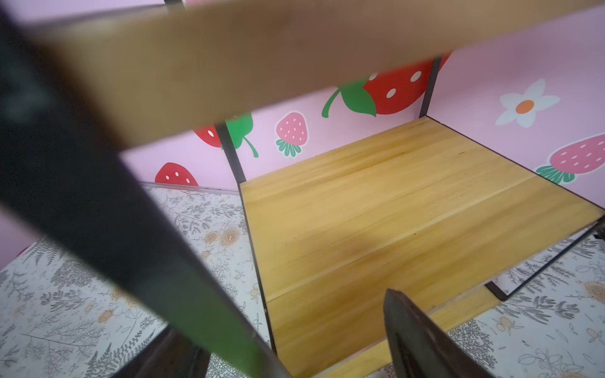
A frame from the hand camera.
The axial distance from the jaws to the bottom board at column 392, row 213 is 5 inches.
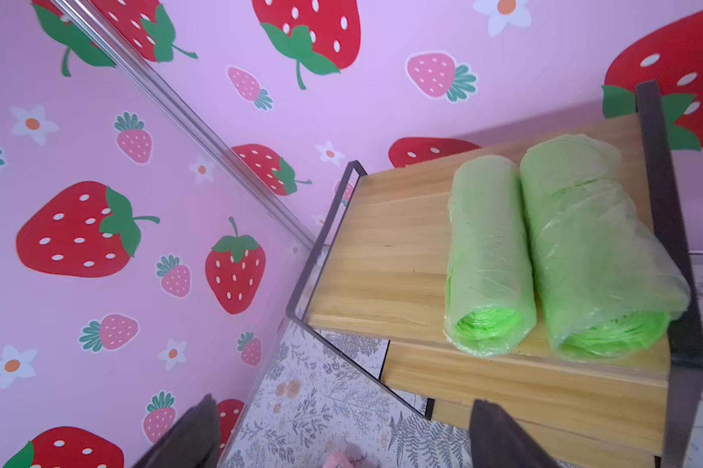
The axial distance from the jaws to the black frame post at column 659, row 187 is 5 inches.
